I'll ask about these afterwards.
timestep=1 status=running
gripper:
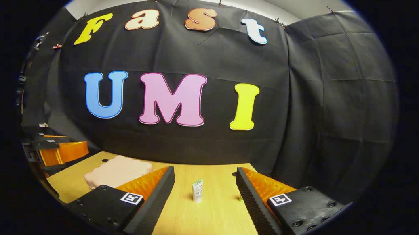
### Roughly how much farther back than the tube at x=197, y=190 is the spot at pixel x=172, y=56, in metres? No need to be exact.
Approximately 0.21 m.

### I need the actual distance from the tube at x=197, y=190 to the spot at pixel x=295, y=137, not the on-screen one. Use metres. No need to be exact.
They're about 0.72 m apart.

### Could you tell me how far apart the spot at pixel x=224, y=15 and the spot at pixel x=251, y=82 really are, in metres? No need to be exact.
About 0.62 m apart.

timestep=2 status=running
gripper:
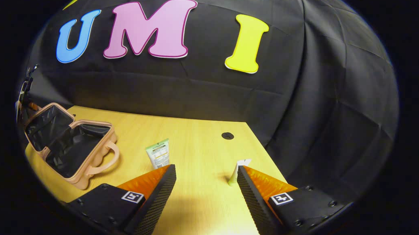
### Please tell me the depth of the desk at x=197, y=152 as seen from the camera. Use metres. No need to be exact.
Around 0.44 m.

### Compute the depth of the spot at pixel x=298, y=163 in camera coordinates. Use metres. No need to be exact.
The camera is 0.59 m from the spot at pixel x=298, y=163.

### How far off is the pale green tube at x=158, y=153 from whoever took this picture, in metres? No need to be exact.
I'd say 0.25 m.

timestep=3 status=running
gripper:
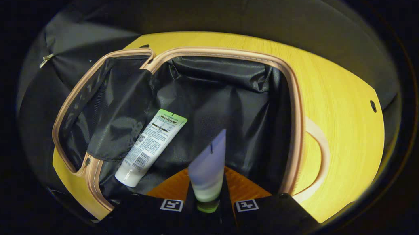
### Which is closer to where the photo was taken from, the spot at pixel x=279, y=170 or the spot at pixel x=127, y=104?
Closer: the spot at pixel x=279, y=170

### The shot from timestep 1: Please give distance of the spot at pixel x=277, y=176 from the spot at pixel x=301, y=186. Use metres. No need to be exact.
It's about 0.23 m.

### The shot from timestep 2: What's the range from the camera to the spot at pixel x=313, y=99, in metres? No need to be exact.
I'd estimate 0.51 m.

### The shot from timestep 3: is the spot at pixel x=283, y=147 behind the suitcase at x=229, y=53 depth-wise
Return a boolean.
False

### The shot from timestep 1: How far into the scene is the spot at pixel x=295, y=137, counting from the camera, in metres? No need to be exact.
Somewhere near 0.73 m.

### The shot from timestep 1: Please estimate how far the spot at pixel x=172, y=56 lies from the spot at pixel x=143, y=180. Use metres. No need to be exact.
About 0.71 m apart.

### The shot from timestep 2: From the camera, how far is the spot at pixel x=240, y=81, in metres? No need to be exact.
0.54 m.

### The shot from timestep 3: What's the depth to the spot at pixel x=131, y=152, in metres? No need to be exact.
The spot at pixel x=131, y=152 sits about 0.16 m away.

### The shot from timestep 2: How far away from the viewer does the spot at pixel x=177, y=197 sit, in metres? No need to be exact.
Roughly 0.26 m from the viewpoint.

